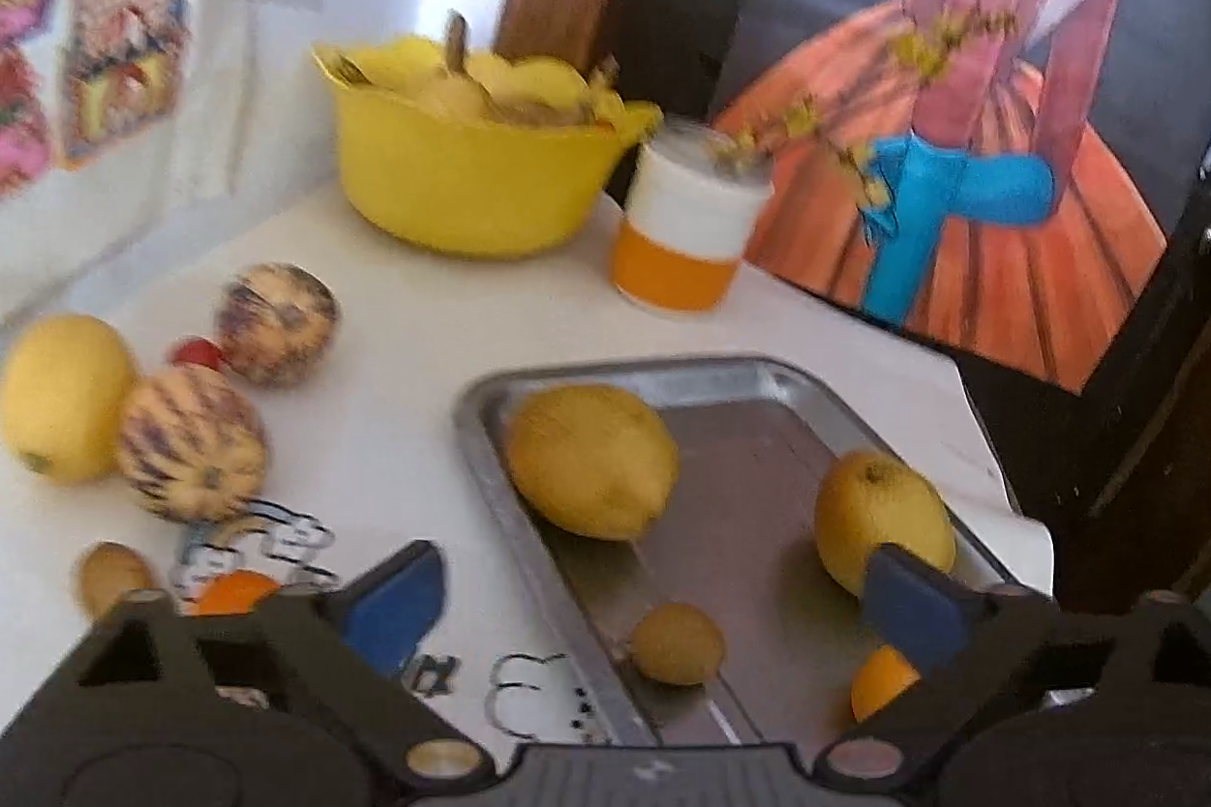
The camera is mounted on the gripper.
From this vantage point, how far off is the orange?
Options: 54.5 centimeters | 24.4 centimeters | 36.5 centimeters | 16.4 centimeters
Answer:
16.4 centimeters
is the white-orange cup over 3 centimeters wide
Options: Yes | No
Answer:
Yes
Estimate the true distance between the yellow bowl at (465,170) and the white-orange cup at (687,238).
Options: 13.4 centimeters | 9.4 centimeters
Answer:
13.4 centimeters
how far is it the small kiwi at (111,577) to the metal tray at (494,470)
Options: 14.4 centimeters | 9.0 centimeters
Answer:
14.4 centimeters
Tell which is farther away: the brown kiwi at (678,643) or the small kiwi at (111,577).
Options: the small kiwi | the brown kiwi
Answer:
the brown kiwi
